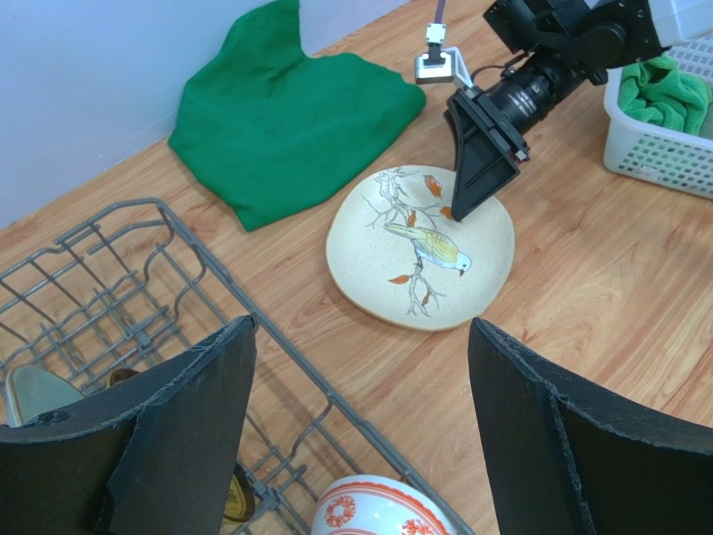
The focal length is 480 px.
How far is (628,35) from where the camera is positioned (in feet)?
1.308

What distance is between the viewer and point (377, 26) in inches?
29.97

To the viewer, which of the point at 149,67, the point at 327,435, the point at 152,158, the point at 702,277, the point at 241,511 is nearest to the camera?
the point at 241,511

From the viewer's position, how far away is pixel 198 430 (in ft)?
0.316

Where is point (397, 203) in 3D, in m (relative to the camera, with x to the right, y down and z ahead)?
(0.048, -0.075, 0.563)

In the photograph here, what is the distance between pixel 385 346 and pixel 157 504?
415mm

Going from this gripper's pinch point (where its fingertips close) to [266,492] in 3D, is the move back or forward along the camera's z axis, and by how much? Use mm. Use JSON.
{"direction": "forward", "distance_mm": 265}

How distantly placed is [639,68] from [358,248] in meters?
0.401

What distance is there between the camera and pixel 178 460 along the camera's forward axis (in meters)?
0.086

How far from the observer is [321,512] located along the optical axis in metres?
0.342

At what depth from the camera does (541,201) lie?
0.578 metres

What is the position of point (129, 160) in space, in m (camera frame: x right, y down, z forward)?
(-0.290, -0.137, 0.619)

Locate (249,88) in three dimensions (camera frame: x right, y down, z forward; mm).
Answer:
(-140, -234, 631)

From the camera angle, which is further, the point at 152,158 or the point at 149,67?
the point at 152,158

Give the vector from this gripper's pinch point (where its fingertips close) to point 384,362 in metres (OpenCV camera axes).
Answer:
(0.026, 0.073, 0.328)

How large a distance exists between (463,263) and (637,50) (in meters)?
0.247

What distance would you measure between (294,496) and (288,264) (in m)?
0.236

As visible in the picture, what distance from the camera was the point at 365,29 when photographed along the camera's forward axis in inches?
29.80

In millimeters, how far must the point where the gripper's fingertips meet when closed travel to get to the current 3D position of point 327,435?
317

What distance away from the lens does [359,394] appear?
1.510ft

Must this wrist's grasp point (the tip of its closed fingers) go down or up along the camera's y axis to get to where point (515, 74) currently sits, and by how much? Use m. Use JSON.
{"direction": "up", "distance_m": 0.215}

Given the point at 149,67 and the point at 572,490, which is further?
the point at 149,67

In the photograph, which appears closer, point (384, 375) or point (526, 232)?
point (384, 375)

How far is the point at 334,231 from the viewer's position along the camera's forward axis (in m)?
0.527

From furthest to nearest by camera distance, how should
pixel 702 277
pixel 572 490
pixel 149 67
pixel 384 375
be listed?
1. pixel 149 67
2. pixel 702 277
3. pixel 384 375
4. pixel 572 490

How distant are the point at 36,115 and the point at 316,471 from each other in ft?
1.518

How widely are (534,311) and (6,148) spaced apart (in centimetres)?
58.3
